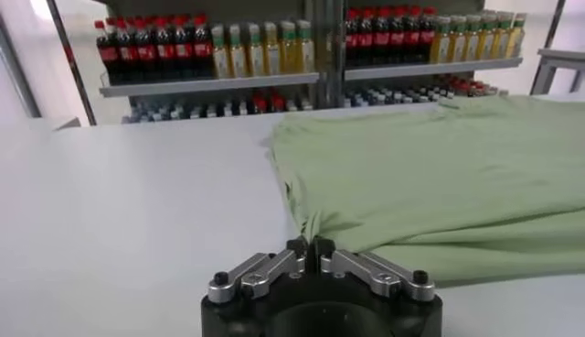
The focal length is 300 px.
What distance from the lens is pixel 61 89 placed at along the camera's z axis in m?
1.81

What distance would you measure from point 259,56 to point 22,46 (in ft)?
4.94

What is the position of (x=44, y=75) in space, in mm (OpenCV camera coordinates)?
(-1462, -574, 1757)

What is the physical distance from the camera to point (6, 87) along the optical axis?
1.70 m

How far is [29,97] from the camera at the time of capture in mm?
1758

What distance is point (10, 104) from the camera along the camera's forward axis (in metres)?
1.75

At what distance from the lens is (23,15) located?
5.250 feet

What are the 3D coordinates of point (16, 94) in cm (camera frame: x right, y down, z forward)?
(-158.5, -45.0, 171.8)

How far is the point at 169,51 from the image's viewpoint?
1.06 metres

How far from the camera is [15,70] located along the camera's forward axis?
1.67 m

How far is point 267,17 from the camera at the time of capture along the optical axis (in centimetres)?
119.6

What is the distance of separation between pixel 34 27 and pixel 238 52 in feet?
4.50

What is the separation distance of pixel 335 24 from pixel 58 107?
1.78 meters

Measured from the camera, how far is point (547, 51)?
1230mm

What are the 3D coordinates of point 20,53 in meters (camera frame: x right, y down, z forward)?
(-1.528, -0.670, 1.680)
